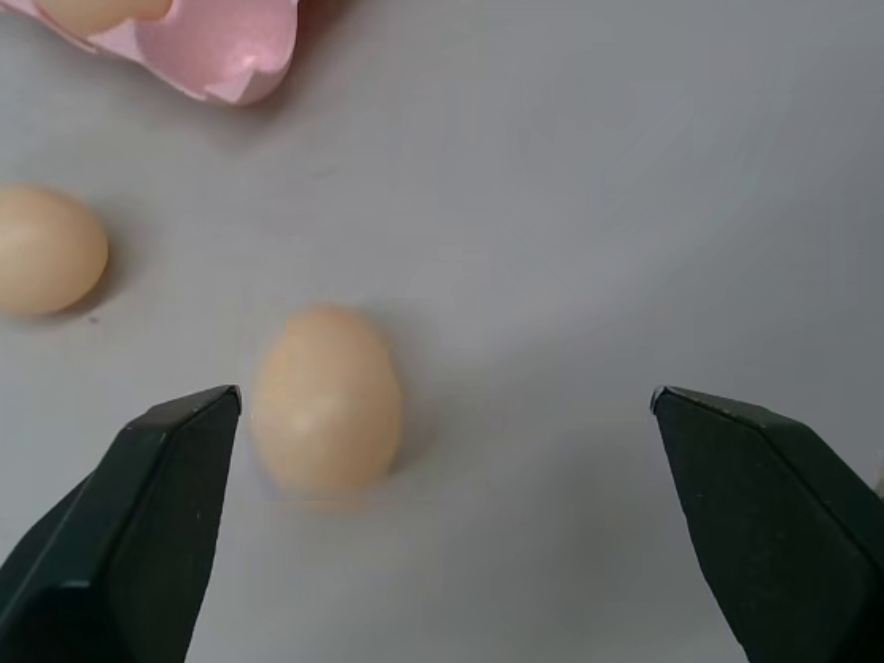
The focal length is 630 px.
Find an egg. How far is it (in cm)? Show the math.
Location: (23, 247)
Edges: (19, 183), (19, 314)
Size in the image = 314 − 183 = 131 px
True size ≈ 3.7 cm
Depth = focal length × true size ÷ size in the image = 630 × 3.7 ÷ 131 = 17.8 cm
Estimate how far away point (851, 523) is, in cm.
6.3
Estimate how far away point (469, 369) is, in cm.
16.6
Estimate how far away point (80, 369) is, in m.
0.188
